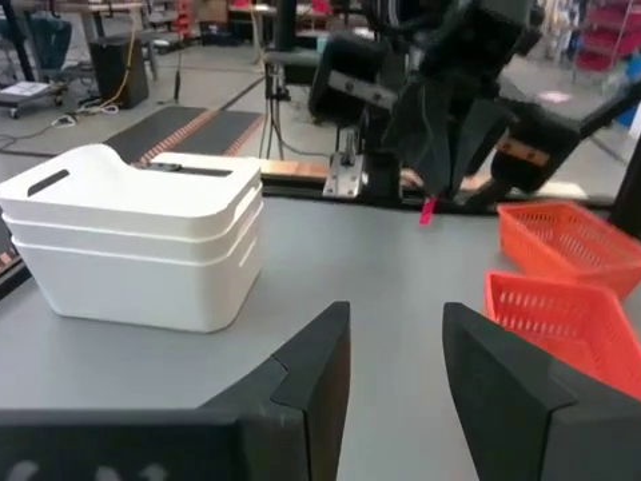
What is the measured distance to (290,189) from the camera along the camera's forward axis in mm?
663

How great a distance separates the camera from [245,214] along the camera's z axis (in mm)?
401

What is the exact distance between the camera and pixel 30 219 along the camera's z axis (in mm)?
372

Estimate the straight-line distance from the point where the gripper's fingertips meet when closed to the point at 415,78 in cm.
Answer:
21.4

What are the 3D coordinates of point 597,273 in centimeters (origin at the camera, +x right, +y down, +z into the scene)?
(27.0, 3.2, 39.7)

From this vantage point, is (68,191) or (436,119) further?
(68,191)

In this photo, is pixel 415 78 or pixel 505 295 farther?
pixel 505 295

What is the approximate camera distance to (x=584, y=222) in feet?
1.654

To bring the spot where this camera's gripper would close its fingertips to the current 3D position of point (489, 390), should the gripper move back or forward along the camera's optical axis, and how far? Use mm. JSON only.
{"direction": "back", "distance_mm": 34}

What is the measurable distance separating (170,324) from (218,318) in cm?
4.4

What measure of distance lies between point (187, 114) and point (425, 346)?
390.4cm

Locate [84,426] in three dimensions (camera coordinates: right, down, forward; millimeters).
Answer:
(-19, 15, 37)

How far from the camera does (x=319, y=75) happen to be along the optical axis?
11.64 inches

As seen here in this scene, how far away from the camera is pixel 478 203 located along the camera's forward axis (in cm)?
59.8

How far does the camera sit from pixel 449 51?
0.283m

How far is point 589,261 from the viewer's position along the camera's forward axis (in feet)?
1.597

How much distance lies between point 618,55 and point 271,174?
540.8cm

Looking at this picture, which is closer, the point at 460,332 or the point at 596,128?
the point at 460,332

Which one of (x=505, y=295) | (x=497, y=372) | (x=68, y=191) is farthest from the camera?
(x=68, y=191)

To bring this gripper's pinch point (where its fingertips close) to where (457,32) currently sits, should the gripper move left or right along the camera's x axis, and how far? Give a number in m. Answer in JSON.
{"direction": "right", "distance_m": 0.068}

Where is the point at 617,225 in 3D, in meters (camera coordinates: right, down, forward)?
(0.417, -0.022, 0.569)

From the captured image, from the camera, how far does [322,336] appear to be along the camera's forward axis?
0.084 meters

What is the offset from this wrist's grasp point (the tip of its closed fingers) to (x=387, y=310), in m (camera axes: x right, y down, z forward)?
(0.049, 0.051, 0.324)

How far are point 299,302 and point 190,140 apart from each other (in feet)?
10.218

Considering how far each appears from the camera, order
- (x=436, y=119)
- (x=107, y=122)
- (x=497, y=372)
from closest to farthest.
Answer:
(x=497, y=372) → (x=436, y=119) → (x=107, y=122)

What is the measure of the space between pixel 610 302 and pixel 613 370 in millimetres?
58

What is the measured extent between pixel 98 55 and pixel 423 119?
4.263 meters
